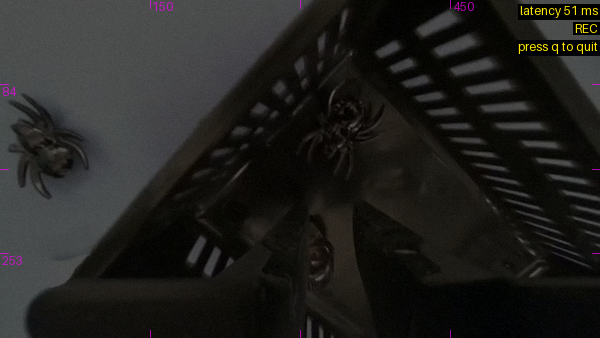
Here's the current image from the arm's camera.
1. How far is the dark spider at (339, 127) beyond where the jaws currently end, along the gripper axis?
0.4 inches.
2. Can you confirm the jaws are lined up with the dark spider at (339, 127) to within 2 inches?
Yes.
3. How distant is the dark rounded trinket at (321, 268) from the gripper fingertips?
0.9 inches.
